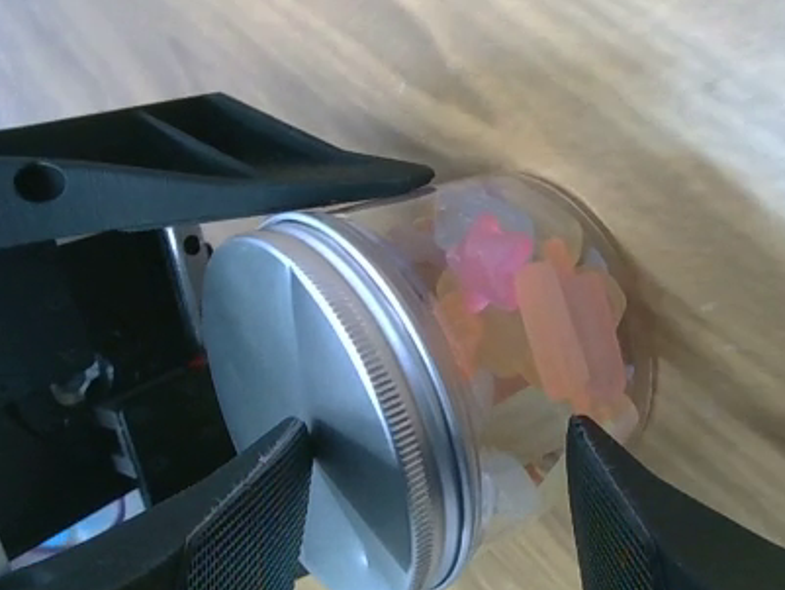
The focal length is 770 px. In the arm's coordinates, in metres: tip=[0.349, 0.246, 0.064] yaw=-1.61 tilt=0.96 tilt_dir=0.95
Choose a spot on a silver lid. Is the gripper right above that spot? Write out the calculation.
Silver lid: pixel (312, 336)
Going straight down, the gripper lands at: (436, 431)
Gap right in the picture ≈ -0.011 m
Gap up in the picture ≈ 0.022 m
Picture right, in the arm's axes = (cos(yaw), sin(yaw)) = (cos(-1.61), sin(-1.61)) = (-0.039, -0.999)
Picture up, in the arm's axes = (-sin(yaw), cos(yaw)) = (0.999, -0.039)
Move = gap right × picture right + gap up × picture up = -0.011 × (-0.039, -0.999) + 0.022 × (0.999, -0.039) = (0.022, 0.010) m
Goal = tip + move = (0.349, 0.246) + (0.022, 0.010) = (0.371, 0.256) m
Length of the move = √(0.022² + 0.010²) = 0.024 m
Lined up (within 0.02 m)? 0.024 ≥ 0.02, so no
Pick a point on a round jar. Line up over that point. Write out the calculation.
Round jar: pixel (433, 326)
Going straight down, the gripper lands at: (436, 431)
Gap right in the picture ≈ 0.005 m
Gap up in the picture ≈ 0.024 m
Picture right, in the arm's axes = (cos(yaw), sin(yaw)) = (cos(-1.61), sin(-1.61)) = (-0.039, -0.999)
Picture up, in the arm's axes = (-sin(yaw), cos(yaw)) = (0.999, -0.039)
Move = gap right × picture right + gap up × picture up = 0.005 × (-0.039, -0.999) + 0.024 × (0.999, -0.039) = (0.024, -0.006) m
Goal = tip + move = (0.349, 0.246) + (0.024, -0.006) = (0.373, 0.240) m
Length of the move = √(0.024² + (-0.006)²) = 0.025 m
Lined up before moving (within 0.02 m)? 0.025 ≥ 0.02, so no
